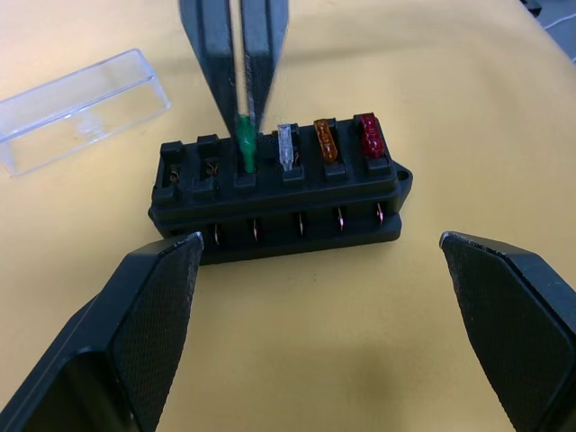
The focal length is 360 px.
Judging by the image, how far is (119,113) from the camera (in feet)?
0.682

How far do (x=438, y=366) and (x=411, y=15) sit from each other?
0.219 m

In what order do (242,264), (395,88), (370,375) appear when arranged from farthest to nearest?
1. (395,88)
2. (242,264)
3. (370,375)

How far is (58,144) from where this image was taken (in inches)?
7.86

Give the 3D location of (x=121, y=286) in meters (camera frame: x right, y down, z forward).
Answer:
(-0.032, 0.014, 0.066)

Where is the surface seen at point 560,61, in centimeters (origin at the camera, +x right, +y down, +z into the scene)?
(14.9, -8.4, 19.0)

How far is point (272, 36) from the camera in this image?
0.118 m

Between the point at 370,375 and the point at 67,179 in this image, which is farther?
the point at 67,179

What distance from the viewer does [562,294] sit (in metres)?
0.062

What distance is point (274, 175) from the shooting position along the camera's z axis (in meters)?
0.132

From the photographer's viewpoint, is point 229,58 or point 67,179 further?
point 67,179

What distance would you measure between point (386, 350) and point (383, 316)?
1.2 cm

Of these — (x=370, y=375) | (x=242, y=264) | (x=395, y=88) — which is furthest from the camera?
(x=395, y=88)

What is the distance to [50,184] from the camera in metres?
0.183

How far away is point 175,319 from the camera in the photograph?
0.265ft

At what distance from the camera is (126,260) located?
7.5cm

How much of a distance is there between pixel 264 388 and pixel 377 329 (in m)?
0.042

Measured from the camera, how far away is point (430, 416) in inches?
3.96

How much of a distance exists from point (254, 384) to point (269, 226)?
0.183ft

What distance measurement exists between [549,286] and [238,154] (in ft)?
0.348

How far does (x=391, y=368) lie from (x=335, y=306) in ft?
0.091

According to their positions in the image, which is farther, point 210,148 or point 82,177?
point 82,177

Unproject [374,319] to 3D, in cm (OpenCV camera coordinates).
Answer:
(3.0, 3.6, 12.2)
